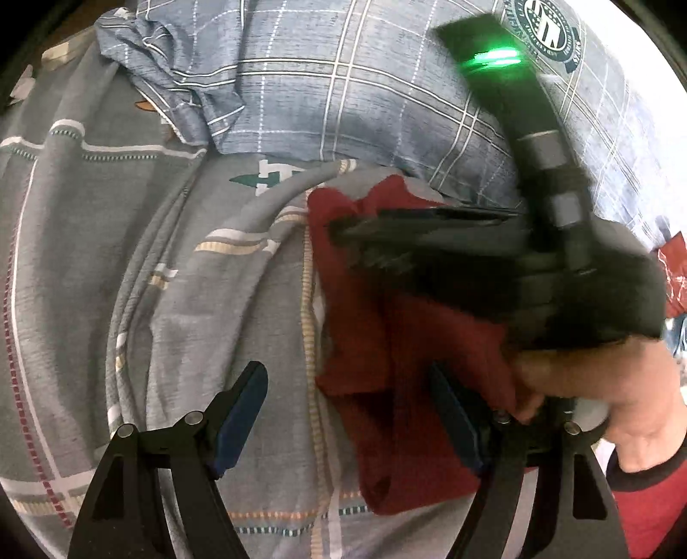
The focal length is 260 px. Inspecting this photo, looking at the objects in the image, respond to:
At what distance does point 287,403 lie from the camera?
130 mm

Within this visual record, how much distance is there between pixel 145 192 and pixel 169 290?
0.303ft

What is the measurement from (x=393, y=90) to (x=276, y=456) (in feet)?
1.057

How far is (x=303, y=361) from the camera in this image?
5.64 inches

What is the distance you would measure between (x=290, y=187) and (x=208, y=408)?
0.178m

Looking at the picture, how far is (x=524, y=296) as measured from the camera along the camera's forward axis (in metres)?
0.065

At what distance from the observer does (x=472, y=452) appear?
64 millimetres

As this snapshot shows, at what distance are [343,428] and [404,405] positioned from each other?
40mm

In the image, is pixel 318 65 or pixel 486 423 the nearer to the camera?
pixel 486 423

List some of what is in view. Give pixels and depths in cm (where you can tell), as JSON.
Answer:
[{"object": "red sleeve", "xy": [652, 503]}, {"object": "dark red garment", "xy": [386, 344]}, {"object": "grey patterned bed sheet", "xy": [128, 257], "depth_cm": 13.2}, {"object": "blue plaid quilt", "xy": [343, 86], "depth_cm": 21.3}]

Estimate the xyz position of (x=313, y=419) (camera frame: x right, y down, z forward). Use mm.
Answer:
(-18, 66, 128)

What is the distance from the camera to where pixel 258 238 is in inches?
6.71

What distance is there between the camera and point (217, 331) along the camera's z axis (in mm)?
133

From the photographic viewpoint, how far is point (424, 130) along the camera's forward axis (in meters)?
0.247

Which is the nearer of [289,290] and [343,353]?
[343,353]

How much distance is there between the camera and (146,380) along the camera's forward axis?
10.8 cm

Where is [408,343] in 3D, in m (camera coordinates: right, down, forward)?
(0.030, 0.025, 0.127)

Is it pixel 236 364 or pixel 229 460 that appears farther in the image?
pixel 236 364
